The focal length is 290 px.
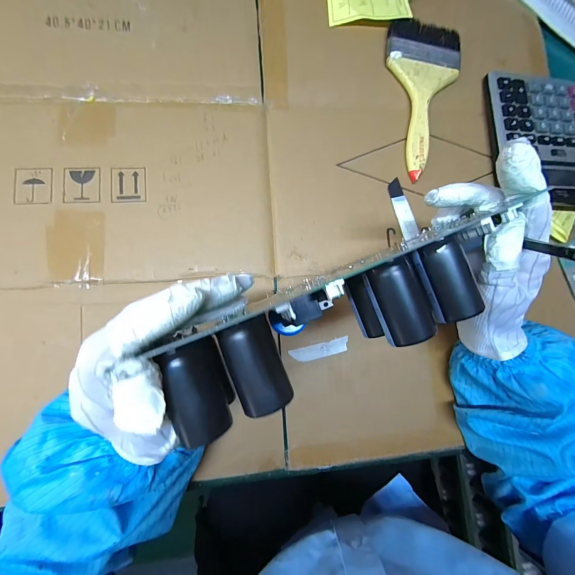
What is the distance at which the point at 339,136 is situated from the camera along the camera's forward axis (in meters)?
0.347

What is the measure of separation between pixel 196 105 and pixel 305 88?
133mm

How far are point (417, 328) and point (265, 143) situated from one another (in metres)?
0.276

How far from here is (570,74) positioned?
1.428ft

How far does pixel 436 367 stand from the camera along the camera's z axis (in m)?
0.325

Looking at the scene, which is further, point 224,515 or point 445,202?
point 224,515

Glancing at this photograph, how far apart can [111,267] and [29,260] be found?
77mm

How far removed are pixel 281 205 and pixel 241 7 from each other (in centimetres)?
25.6

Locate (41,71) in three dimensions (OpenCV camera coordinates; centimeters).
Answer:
(-27.3, -24.0, 31.7)

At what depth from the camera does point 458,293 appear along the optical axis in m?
0.174

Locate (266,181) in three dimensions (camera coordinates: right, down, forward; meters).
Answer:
(-0.024, -0.123, 0.330)

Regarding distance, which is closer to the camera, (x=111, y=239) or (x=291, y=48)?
(x=111, y=239)

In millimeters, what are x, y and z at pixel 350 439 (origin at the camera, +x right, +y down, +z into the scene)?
(67, 162, 304)

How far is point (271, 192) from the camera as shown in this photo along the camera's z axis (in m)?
0.329

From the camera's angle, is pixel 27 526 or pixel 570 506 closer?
pixel 27 526

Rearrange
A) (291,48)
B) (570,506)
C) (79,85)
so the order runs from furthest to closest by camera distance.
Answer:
(291,48) → (79,85) → (570,506)

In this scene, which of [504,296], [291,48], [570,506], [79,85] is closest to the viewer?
[504,296]

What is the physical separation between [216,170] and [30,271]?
0.701 feet

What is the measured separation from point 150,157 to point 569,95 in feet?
1.780

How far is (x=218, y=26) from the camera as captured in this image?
0.345 m

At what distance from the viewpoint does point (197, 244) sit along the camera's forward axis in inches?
12.11

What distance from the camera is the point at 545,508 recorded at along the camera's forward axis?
26.9cm

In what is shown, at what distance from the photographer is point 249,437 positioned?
0.292 metres
